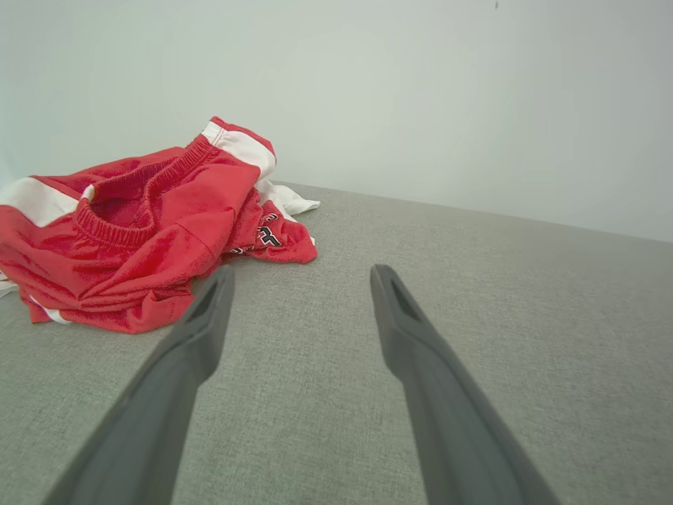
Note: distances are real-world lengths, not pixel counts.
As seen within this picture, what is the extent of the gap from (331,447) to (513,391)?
122mm

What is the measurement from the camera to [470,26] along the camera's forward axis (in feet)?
1.728

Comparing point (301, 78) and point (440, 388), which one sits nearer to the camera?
point (440, 388)

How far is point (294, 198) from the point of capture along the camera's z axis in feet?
1.306

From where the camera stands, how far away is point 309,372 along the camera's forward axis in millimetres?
217

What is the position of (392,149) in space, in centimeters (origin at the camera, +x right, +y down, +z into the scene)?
(9.7, -18.2, 62.2)

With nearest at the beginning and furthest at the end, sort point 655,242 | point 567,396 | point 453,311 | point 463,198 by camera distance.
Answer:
point 567,396, point 453,311, point 655,242, point 463,198

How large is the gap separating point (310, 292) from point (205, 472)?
14.8cm

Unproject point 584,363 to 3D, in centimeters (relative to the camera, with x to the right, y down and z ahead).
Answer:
(17.1, 7.7, 24.6)

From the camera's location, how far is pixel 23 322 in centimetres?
23.1

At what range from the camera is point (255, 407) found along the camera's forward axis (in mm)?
194

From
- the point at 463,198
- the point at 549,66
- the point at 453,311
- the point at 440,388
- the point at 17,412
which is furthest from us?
the point at 463,198

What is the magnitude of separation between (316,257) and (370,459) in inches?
7.09

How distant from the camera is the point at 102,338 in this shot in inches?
8.78

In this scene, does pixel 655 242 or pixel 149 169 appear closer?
pixel 149 169

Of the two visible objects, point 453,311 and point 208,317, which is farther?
point 453,311

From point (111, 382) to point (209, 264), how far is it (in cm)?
10.0

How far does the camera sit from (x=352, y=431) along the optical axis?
19.1cm

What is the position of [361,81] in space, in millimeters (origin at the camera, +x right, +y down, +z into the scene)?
(40, -283, 579)

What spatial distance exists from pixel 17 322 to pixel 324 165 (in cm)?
52.4

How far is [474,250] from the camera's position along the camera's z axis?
0.361 meters

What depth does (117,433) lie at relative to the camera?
0.179ft

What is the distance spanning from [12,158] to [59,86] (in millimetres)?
270
